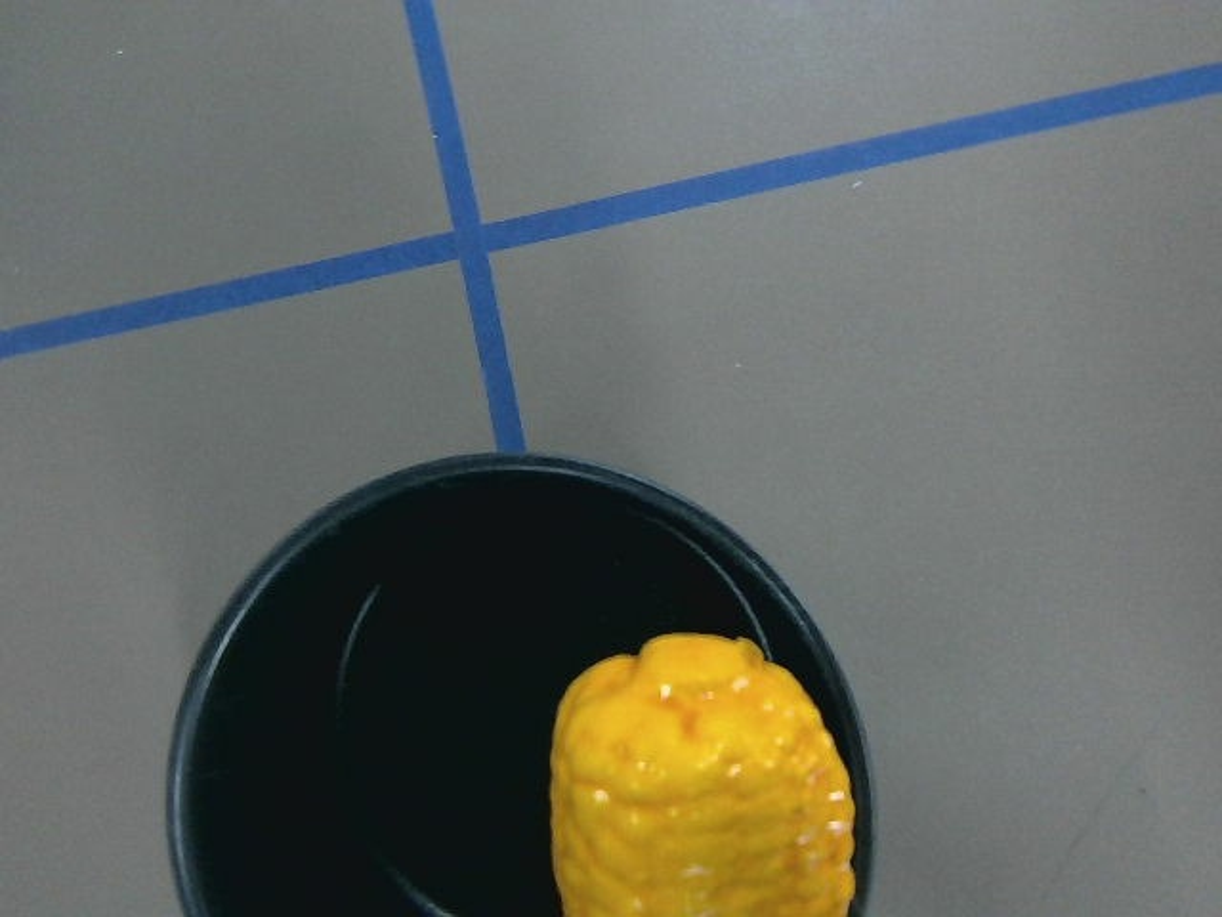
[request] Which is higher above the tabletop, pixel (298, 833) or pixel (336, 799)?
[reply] pixel (298, 833)
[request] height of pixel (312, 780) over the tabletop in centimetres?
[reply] 2.5 cm
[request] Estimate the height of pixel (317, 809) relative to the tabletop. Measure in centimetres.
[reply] 2.6 cm
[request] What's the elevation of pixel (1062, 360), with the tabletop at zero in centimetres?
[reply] 0.0 cm
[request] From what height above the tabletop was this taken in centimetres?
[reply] 30.0 cm
